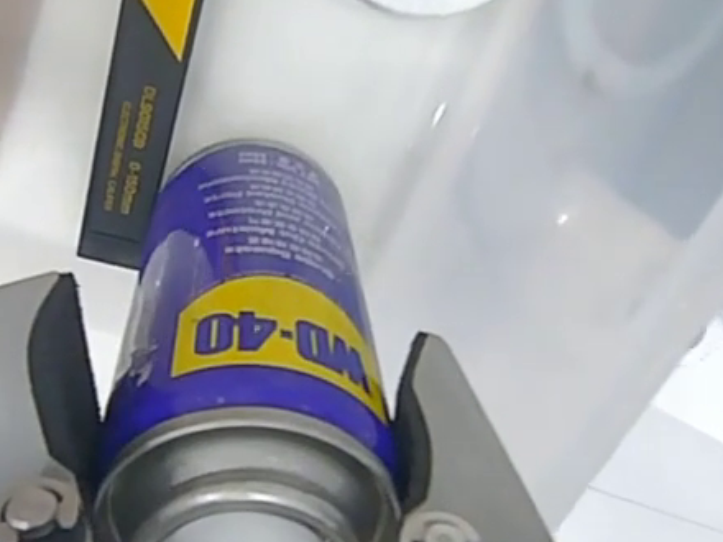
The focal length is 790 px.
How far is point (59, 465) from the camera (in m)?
0.104
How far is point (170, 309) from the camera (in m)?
0.125
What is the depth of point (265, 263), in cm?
13.0
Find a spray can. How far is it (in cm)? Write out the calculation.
Pixel: (248, 493)
Opposite edges: (104, 430), (388, 430)
Size in pixels = 388 - 104 = 284 px
Physical size ≈ 4.0 cm
Distance = focal length × physical size / size in pixels = 790 × 4.0 / 284 = 11.1 cm
